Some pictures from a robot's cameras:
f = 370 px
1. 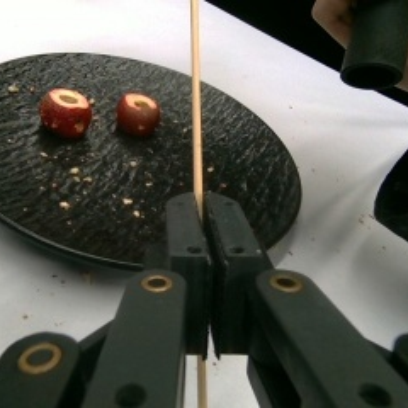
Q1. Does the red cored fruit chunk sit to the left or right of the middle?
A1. Left

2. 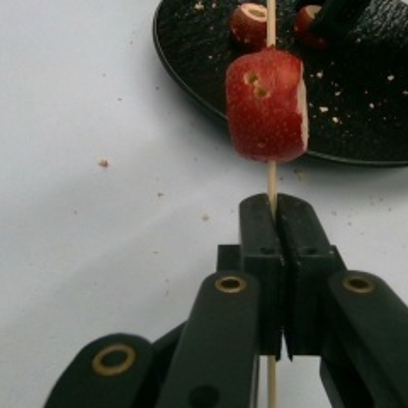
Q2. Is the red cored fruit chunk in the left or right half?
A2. Right

